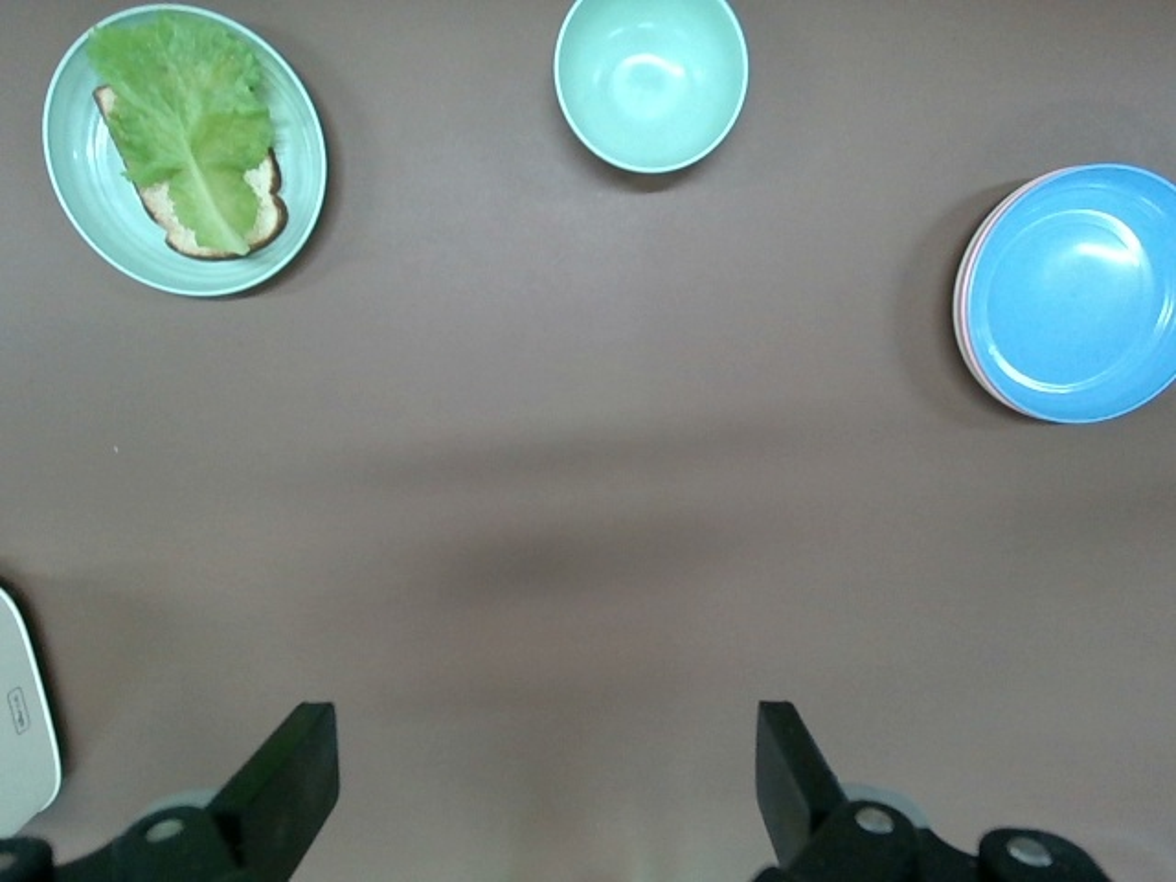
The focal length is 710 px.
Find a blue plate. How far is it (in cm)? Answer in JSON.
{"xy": [1075, 293], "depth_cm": 57.0}
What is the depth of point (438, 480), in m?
0.593
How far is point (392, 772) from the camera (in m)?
0.651
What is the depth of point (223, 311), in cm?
56.1
